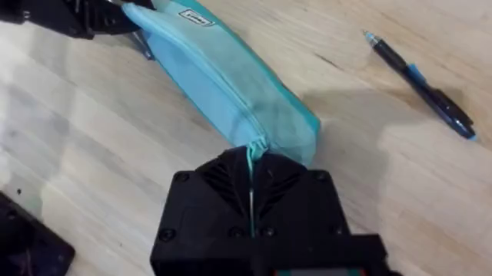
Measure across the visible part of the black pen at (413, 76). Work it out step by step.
Real size ≈ 14.1 cm
Edges: (370, 33), (475, 137)
Size in the image = √((475 - 370)² + (137 - 33)²) = 148 px
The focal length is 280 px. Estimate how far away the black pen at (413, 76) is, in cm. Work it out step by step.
Distance = focal length × real size / size in the image = 280 × 14.1 / 148 = 26.7 cm
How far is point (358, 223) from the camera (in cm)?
30.4
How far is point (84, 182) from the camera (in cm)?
37.5
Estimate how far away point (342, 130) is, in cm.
30.0
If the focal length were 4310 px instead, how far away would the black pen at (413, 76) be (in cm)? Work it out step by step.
Distance = focal length × real size / size in the image = 4310 × 14.1 / 148 = 410.6 cm
